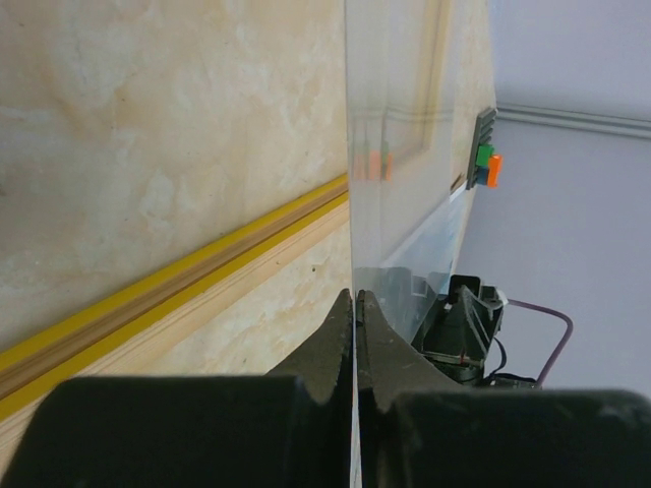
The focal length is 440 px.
What's the depth to the spot at pixel (195, 40)? Report lengths in inches. Answer in a sentence. -> From the lens, the spot at pixel (195, 40) is about 6.6 inches away.
What is the direct line distance between the spot at pixel (73, 200) and the spot at pixel (270, 85)? Report lengths in inches. Answer in a sentence. -> From the spot at pixel (73, 200) to the spot at pixel (270, 85) it is 4.2 inches.
nearer the camera? the spot at pixel (323, 271) or the spot at pixel (73, 200)
Answer in a sentence. -> Between the spot at pixel (323, 271) and the spot at pixel (73, 200), the one that comes first in depth is the spot at pixel (73, 200).
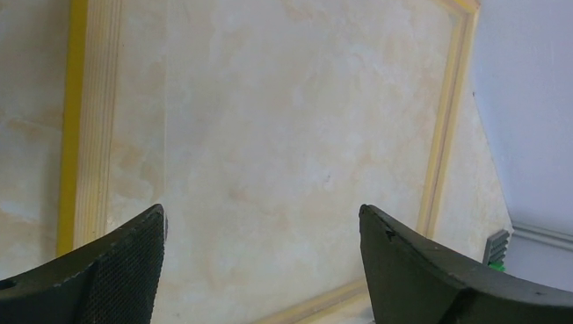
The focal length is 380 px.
What's the depth to the spot at pixel (253, 68)? Report lengths in inches. Answer in a sentence. -> From the lens, the spot at pixel (253, 68) is about 9.5 inches away.
What is the direct line distance between the spot at pixel (253, 68) and the spot at pixel (330, 74)? Report lengths in inches. Answer in a sentence. -> From the spot at pixel (253, 68) to the spot at pixel (330, 74) it is 3.3 inches.
nearer the camera? the spot at pixel (302, 75) or the spot at pixel (90, 239)
Answer in a sentence. -> Between the spot at pixel (302, 75) and the spot at pixel (90, 239), the one that comes first in depth is the spot at pixel (90, 239).
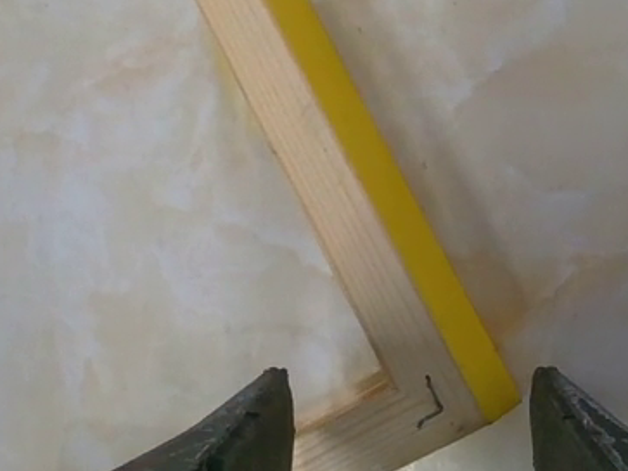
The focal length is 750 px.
What's the depth to the spot at pixel (450, 387)? Report lengths in inches. Answer in a sentence. -> From the lens, the spot at pixel (450, 387) is about 5.3 inches away.
What is the direct line distance between the spot at pixel (557, 321) and the spot at pixel (282, 158)? Report lengths in inches. Answer in a sentence. -> From the spot at pixel (557, 321) to the spot at pixel (282, 158) it is 2.5 inches.
nearer the camera? the spot at pixel (410, 189) or the spot at pixel (14, 316)
Answer in a sentence. -> Between the spot at pixel (410, 189) and the spot at pixel (14, 316), the one that comes first in depth is the spot at pixel (410, 189).
